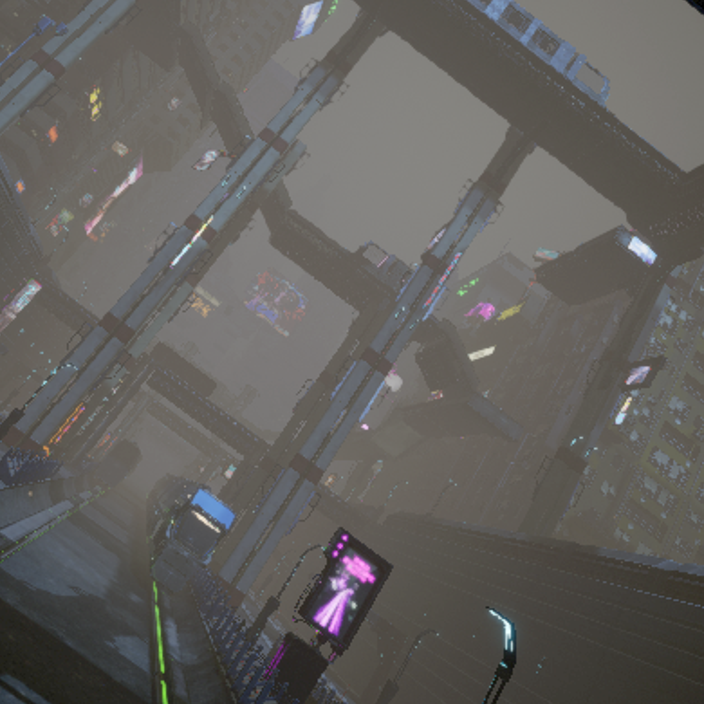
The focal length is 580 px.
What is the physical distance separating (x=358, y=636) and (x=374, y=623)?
707cm

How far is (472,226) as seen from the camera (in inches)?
1818

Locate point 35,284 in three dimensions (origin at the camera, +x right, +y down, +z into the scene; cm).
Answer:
(-2998, -639, 5035)

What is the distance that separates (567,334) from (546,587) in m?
45.0

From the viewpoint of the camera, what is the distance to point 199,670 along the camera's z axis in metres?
19.7

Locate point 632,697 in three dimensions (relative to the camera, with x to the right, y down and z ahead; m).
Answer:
(10.75, 13.61, 25.17)

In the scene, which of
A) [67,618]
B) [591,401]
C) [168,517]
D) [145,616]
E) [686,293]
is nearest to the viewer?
[67,618]

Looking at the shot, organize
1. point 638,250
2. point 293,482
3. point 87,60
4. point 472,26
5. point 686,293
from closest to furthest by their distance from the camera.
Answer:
point 293,482, point 472,26, point 638,250, point 87,60, point 686,293

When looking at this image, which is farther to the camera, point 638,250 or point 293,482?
point 638,250

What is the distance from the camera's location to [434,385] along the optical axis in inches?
2309

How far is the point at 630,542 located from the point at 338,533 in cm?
4756

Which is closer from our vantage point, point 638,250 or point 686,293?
point 638,250

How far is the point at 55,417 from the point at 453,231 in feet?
103

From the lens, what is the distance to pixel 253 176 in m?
40.6

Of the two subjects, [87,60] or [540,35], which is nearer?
[540,35]

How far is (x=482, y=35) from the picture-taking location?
1684 inches

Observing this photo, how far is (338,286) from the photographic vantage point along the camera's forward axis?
186 feet

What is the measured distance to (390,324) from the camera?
138ft

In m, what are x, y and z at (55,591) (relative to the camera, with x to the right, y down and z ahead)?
(-9.94, 7.96, 18.12)

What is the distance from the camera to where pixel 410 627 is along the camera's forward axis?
132ft

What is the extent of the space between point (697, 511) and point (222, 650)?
56154mm

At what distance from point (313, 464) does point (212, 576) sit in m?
9.82

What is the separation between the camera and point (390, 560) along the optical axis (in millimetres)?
48725
